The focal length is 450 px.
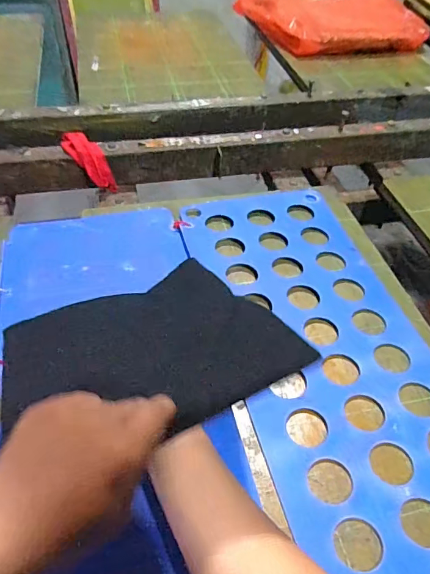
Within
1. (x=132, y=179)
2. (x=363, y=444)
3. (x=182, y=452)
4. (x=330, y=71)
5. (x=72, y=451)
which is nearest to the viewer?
(x=72, y=451)

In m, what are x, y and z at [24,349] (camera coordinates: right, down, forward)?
(-0.188, 0.063, 0.446)

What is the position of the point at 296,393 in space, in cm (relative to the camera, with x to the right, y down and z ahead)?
(8.4, 11.0, 45.6)

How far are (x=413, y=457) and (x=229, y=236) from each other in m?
0.353

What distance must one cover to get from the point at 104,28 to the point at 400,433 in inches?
46.73

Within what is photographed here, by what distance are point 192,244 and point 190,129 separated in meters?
0.328

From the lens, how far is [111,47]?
109.1 centimetres

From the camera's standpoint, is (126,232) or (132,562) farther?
(126,232)

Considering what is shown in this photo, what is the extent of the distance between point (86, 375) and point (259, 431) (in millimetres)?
177

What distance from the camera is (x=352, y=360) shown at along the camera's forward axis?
48.5cm

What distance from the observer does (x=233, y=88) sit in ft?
3.152

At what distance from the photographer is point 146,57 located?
1.063 metres

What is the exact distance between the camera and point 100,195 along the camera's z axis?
0.730m

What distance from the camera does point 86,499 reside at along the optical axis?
0.647ft

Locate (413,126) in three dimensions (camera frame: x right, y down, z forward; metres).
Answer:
(0.347, -0.280, 0.798)

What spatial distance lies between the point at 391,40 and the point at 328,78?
256 millimetres

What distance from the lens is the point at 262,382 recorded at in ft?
1.518

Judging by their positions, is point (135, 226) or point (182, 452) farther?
point (135, 226)

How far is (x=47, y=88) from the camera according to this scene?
2.239 m

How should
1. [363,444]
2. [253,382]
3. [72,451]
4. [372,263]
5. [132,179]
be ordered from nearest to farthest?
[72,451], [363,444], [253,382], [372,263], [132,179]

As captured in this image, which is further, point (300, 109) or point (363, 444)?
point (300, 109)

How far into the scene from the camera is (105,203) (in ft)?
2.327

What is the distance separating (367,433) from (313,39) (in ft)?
3.159
